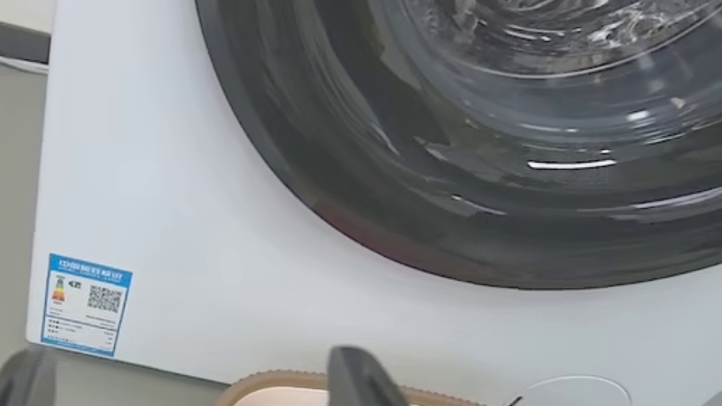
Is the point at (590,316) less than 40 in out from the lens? Yep.
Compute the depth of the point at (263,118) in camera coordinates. Approx. 47.4 cm.
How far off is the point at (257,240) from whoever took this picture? Approx. 55.4 cm.
